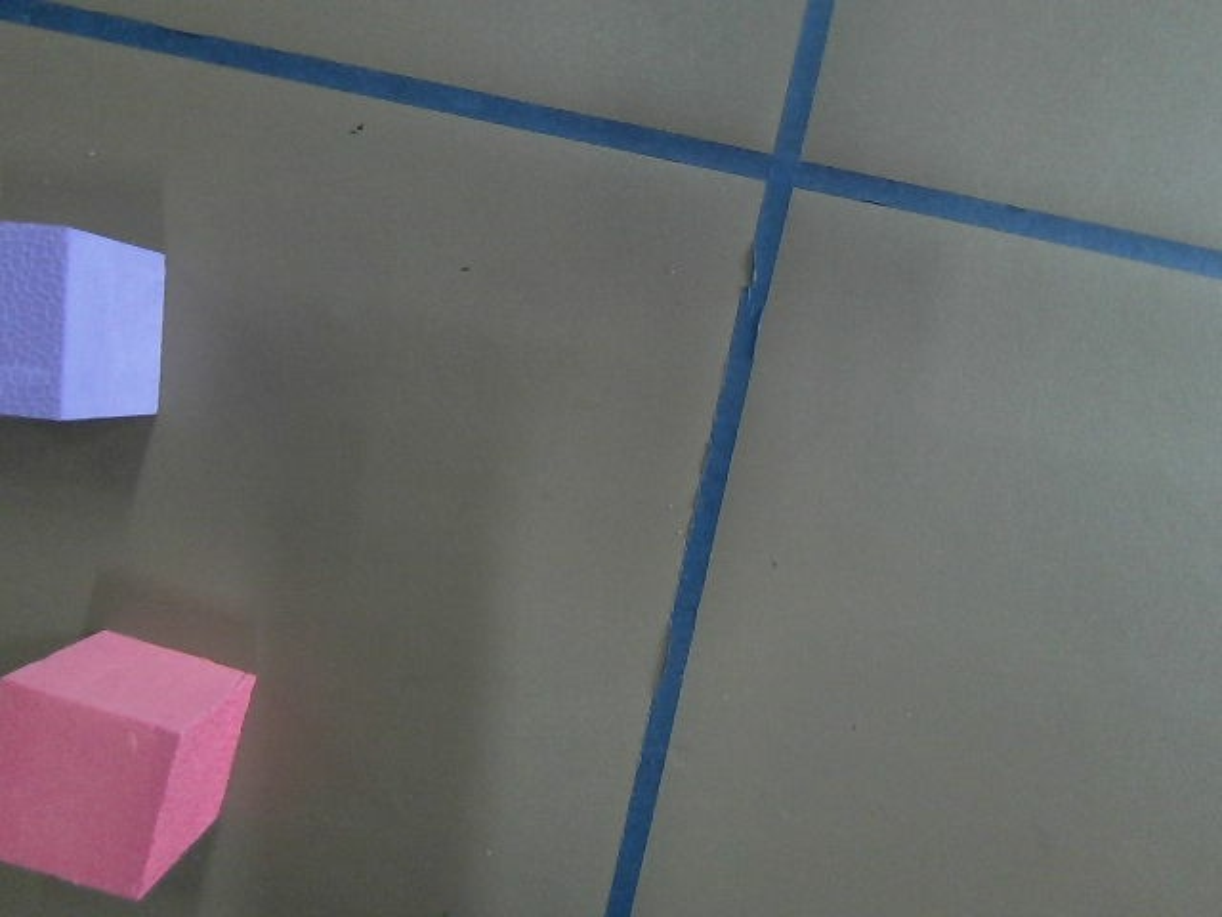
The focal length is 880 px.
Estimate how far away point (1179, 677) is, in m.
0.35
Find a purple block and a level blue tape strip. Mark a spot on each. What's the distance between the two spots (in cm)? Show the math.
Purple block: at (83, 295), depth ≈ 28.6 cm
Level blue tape strip: at (346, 77), depth ≈ 32.9 cm
Gap across the image ≈ 11.5 cm
Depth gap = 32.9 - 28.6 = 4.3 cm
Total distance = sqrt(gap across the image^2 + depth gap^2) = sqrt(11.5^2 + 4.3^2) = 12.3 cm
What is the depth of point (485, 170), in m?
0.33
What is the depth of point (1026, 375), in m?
0.34
